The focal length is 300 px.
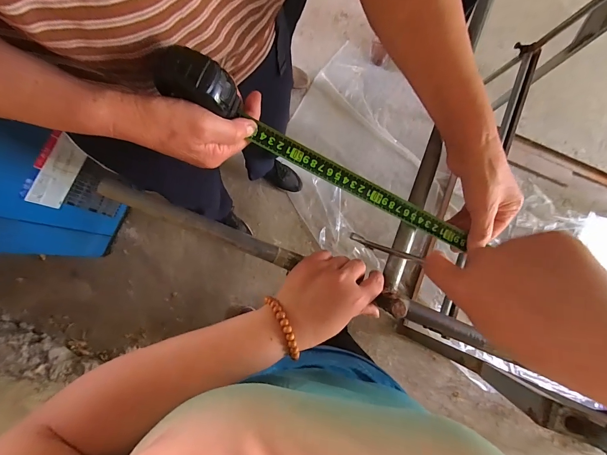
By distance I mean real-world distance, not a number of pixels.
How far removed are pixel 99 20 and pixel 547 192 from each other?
1629 mm

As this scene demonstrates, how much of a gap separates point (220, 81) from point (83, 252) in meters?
1.040

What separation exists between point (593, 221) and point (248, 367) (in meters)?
1.575

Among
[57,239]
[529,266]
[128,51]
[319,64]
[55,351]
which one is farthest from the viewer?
[319,64]

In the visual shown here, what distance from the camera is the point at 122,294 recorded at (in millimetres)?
1146

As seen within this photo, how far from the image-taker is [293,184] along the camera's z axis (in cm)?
121.5

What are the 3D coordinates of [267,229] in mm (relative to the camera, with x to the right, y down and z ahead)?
(-145, 9, 1218)

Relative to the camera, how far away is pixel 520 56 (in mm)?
883

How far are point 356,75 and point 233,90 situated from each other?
3.965ft

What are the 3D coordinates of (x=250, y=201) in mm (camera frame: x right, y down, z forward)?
(-217, -108, 1236)

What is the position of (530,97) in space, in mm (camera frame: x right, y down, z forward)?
(961, -553, 1280)

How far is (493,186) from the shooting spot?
309mm

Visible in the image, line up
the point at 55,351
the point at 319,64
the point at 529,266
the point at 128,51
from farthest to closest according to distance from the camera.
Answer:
the point at 319,64 > the point at 55,351 > the point at 128,51 > the point at 529,266

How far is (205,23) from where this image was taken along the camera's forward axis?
0.922ft

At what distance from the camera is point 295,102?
1275 millimetres

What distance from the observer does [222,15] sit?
0.958 feet

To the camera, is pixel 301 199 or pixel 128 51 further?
pixel 301 199

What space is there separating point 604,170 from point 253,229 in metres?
1.595

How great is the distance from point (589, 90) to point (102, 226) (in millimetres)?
2008

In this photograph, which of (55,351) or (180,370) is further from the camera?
(55,351)

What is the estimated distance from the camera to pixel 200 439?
0.174 m

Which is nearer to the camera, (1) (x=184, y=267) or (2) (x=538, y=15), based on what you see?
(1) (x=184, y=267)

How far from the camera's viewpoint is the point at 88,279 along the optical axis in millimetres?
1137
